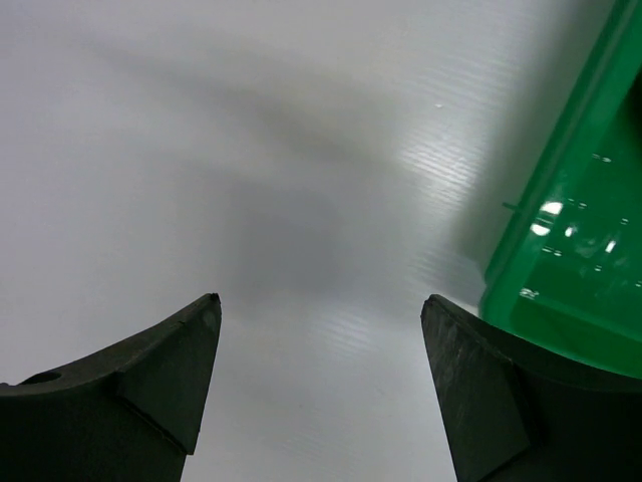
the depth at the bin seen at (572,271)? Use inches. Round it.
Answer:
It's about 9 inches away.
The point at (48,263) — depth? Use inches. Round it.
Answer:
It's about 10 inches away.
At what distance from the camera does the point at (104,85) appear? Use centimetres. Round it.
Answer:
I'd say 23 centimetres.
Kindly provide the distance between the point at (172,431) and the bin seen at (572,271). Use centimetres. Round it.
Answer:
I get 23 centimetres.
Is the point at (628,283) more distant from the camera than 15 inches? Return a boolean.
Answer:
False
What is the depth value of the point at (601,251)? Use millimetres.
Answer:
I'd say 225 millimetres.
